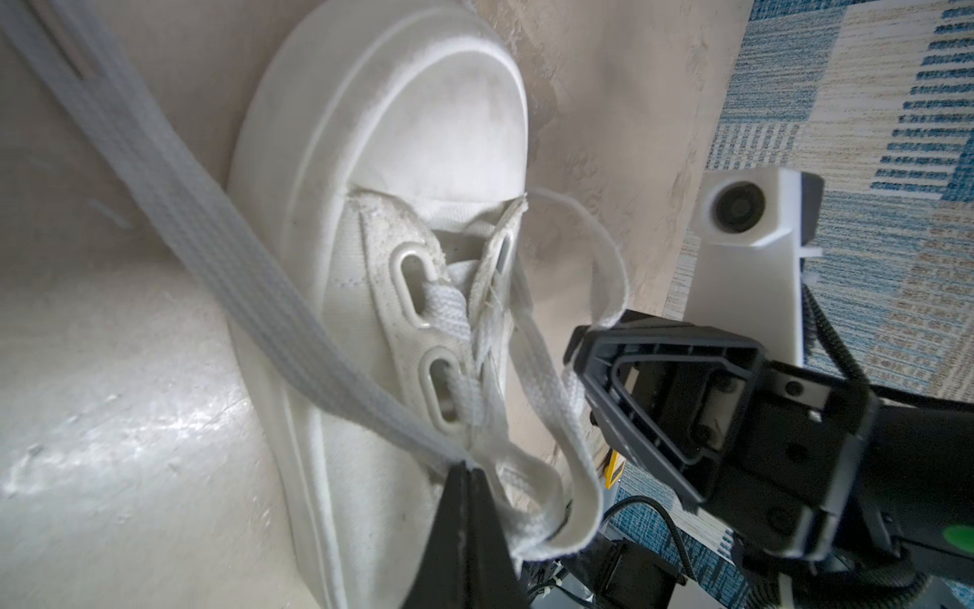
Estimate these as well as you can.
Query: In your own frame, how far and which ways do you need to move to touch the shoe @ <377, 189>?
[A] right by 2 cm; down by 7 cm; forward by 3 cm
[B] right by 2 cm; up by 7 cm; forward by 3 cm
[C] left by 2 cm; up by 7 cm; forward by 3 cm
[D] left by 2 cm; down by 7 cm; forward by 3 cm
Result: C
